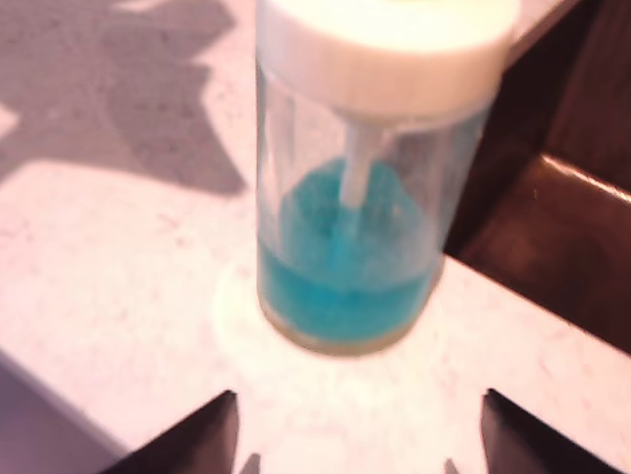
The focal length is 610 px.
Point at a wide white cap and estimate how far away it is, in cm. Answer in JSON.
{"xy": [384, 38], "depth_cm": 12.0}
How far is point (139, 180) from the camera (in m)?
0.25
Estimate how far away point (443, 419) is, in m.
0.20
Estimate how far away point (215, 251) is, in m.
0.23
